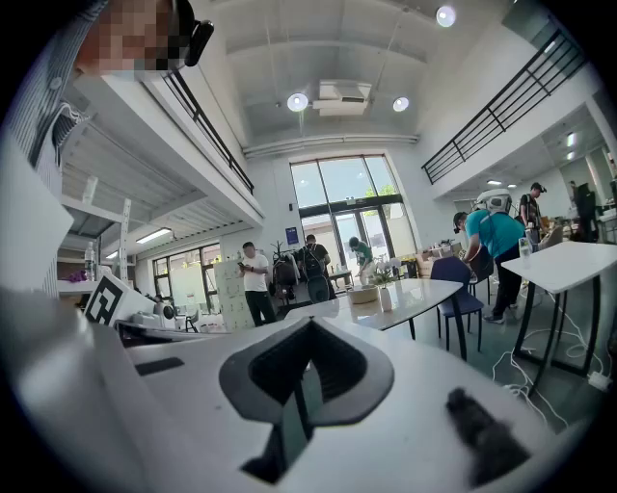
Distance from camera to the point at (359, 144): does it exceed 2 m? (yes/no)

yes

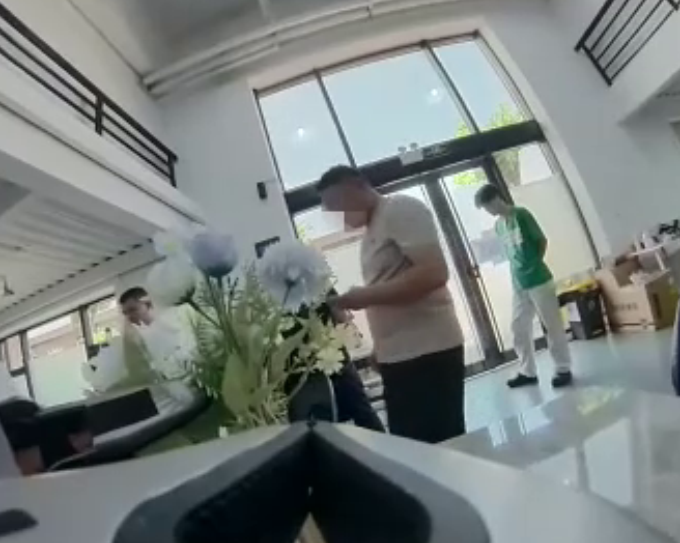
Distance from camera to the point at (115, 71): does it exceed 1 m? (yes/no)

yes

